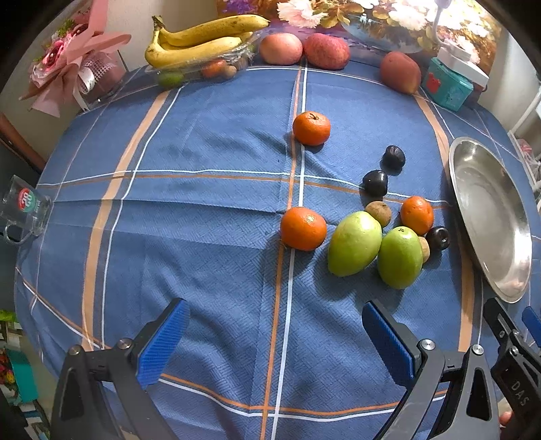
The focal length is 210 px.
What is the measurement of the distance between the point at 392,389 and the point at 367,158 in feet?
0.777

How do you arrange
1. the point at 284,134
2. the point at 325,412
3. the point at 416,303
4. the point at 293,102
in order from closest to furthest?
the point at 325,412 → the point at 416,303 → the point at 284,134 → the point at 293,102

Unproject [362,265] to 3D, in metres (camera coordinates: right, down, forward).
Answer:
(0.066, 0.021, 0.143)

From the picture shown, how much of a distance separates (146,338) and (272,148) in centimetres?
20.2

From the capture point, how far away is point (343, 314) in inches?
6.10

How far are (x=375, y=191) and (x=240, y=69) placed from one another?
0.291 m

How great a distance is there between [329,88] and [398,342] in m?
0.310

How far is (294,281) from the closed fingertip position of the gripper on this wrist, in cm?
3.9

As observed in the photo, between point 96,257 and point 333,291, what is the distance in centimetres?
26.2

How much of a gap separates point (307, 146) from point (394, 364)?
20.7cm

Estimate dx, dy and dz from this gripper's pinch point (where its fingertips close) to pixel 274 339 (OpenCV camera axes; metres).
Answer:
(0.001, 0.047, 0.022)

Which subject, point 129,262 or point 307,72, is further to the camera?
point 307,72

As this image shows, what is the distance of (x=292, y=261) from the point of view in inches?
6.71

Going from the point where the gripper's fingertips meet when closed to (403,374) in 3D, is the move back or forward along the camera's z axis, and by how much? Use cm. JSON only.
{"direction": "back", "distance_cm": 7.3}

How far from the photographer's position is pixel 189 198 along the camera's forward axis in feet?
0.631

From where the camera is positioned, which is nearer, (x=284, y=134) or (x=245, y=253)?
(x=245, y=253)

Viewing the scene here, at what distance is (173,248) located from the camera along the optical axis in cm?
17.8

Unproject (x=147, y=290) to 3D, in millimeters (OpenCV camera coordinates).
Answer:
(-121, 51, 168)

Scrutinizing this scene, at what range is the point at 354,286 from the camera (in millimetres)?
162

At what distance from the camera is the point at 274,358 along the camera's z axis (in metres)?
0.147

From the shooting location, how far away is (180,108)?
0.788 ft

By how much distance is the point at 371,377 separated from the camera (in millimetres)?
135

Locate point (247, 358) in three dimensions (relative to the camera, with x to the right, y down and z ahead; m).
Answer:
(-0.021, 0.098, 0.148)

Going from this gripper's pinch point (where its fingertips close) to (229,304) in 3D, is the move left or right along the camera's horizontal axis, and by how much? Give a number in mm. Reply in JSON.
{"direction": "left", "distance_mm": 36}

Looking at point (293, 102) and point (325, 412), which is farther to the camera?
point (293, 102)

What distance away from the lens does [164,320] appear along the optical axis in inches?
3.19

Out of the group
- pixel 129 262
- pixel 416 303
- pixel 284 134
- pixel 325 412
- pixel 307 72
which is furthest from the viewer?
pixel 307 72
